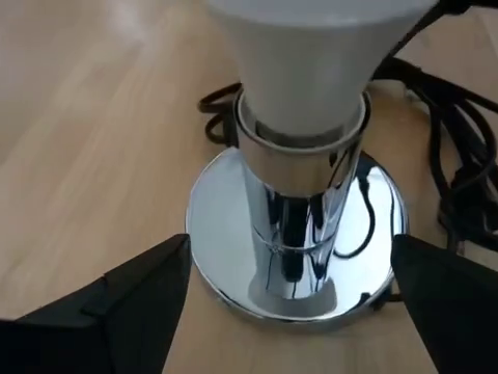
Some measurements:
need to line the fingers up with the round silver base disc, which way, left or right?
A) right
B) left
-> A
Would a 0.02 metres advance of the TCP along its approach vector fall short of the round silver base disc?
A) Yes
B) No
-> A
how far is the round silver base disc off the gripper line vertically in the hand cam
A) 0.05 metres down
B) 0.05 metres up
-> A
